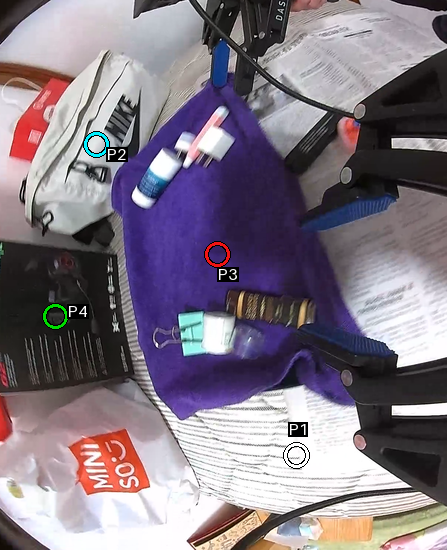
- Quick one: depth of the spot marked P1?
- 16.2 cm.
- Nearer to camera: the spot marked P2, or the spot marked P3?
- The spot marked P3.
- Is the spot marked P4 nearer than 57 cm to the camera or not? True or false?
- True.
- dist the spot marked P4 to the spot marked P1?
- 34.4 cm.
